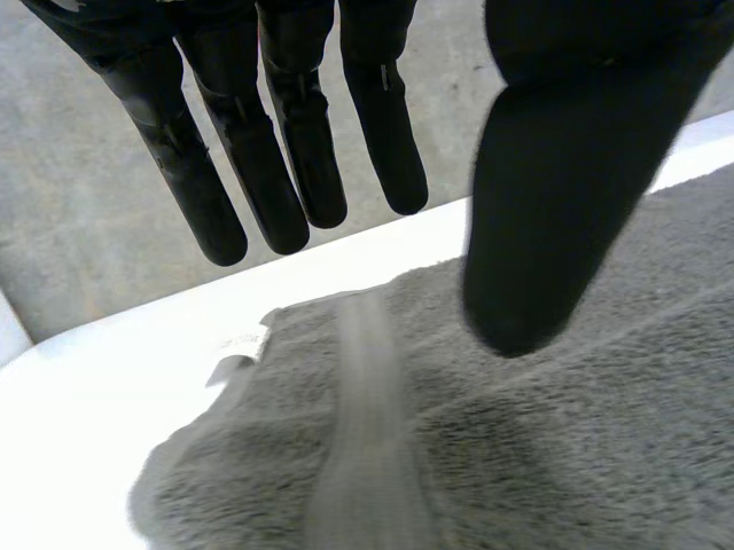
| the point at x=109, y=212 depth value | 59.7cm. |
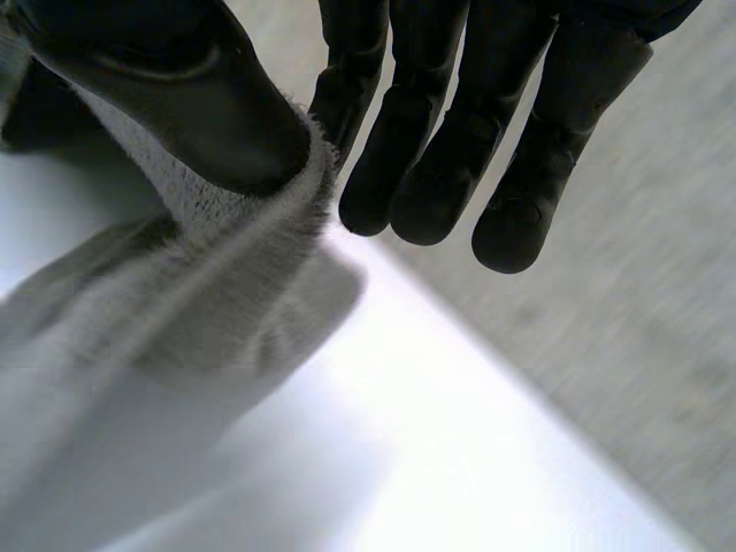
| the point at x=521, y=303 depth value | 59.4cm. |
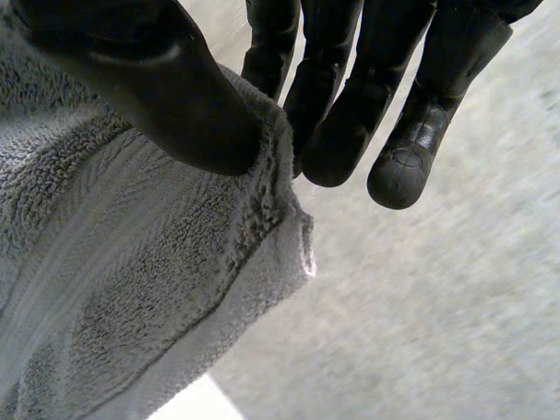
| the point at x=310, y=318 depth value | 72.5cm. |
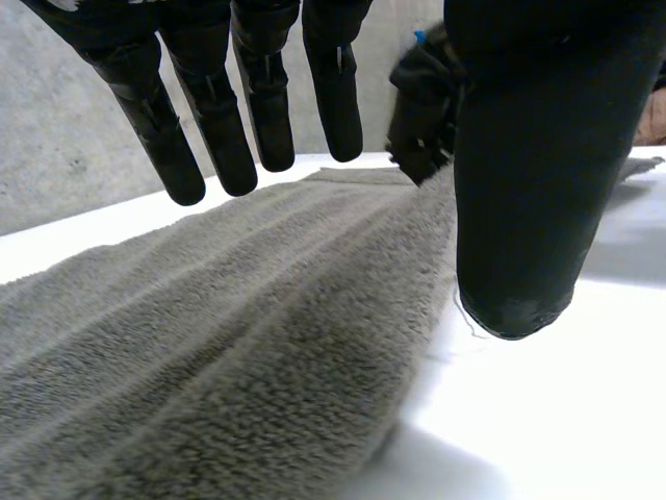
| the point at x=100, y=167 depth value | 64.8cm. |
